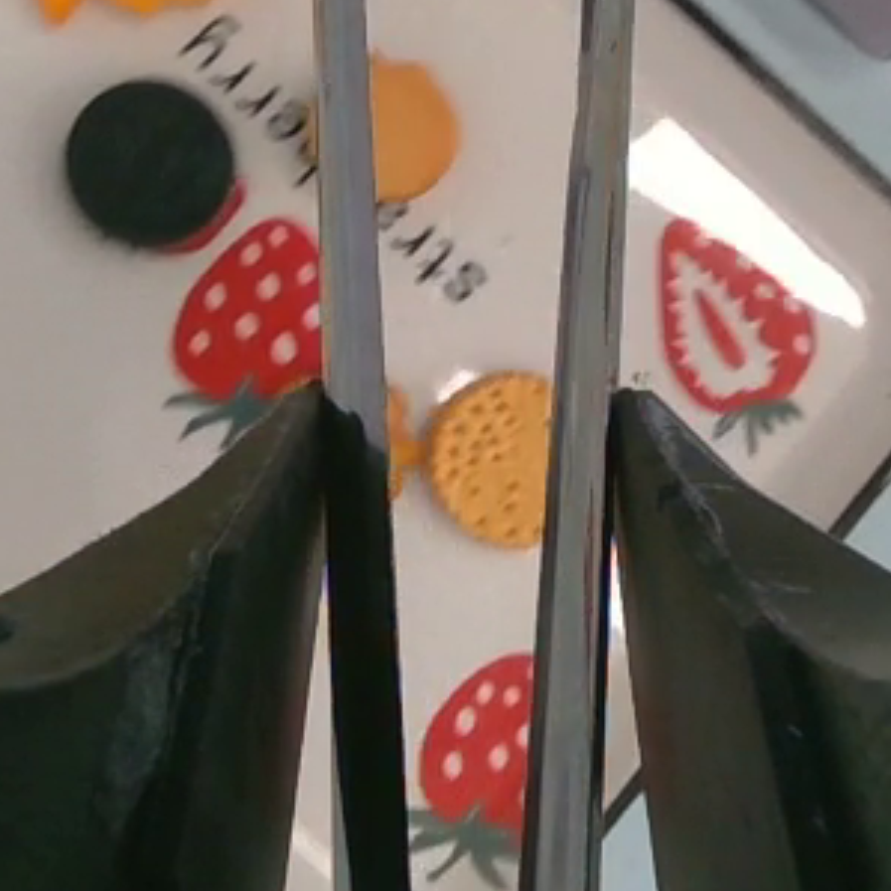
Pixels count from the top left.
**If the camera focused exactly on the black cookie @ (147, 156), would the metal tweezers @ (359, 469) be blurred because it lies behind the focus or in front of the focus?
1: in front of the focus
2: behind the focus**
1: in front of the focus

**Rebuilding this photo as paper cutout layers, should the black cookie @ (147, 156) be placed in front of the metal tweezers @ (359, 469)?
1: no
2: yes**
1: no

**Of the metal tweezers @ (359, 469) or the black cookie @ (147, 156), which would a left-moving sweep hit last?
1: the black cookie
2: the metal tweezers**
1: the black cookie

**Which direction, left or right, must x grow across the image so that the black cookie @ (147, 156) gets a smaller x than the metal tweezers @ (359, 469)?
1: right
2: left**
1: right

